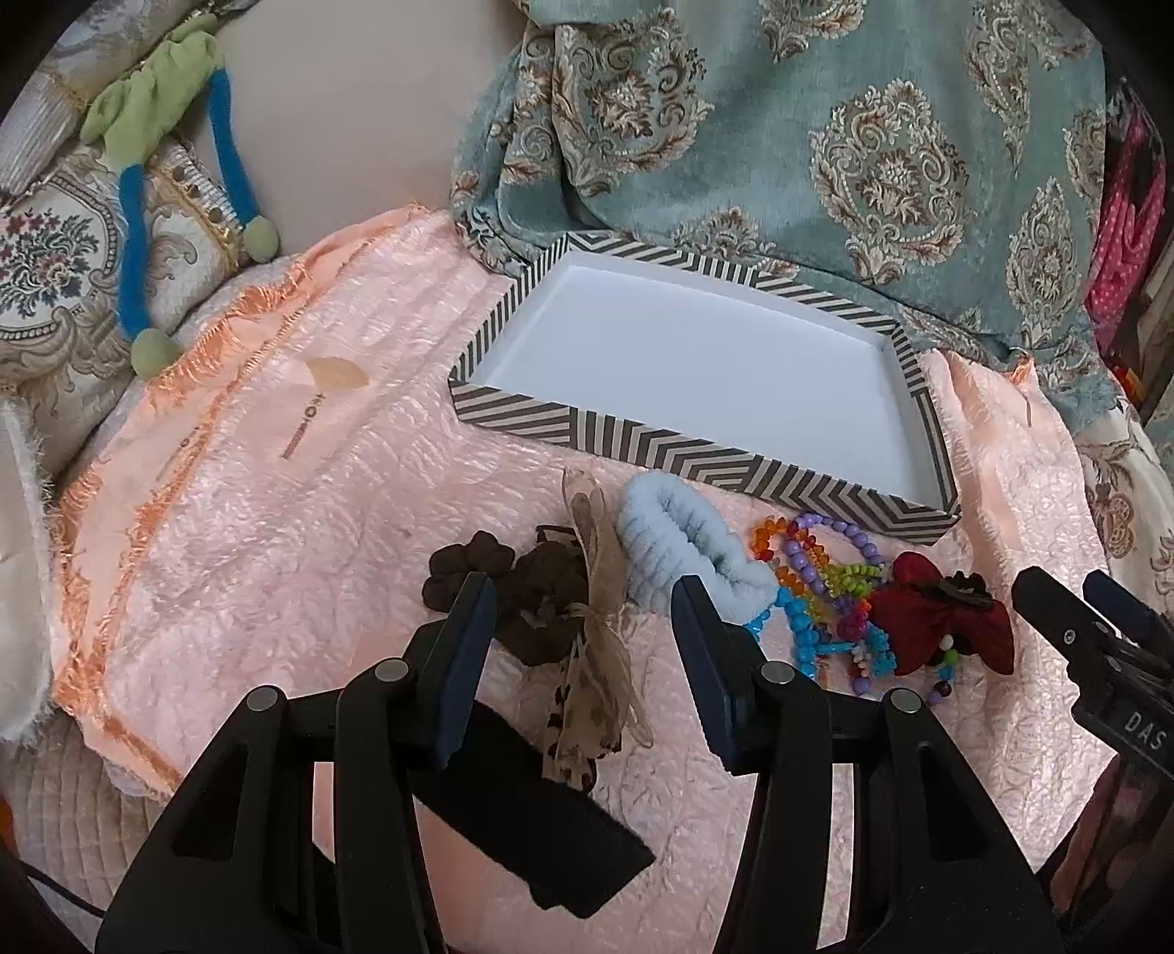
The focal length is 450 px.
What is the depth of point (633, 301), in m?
0.366
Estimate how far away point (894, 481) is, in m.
0.264
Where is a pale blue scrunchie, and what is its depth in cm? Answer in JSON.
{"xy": [674, 534], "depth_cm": 18.5}
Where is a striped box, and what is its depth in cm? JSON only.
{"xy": [577, 428], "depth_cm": 25.1}
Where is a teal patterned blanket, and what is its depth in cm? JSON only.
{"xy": [907, 157], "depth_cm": 29.6}
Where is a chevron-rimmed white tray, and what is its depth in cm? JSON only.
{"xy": [776, 389], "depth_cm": 31.1}
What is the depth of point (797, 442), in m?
0.281
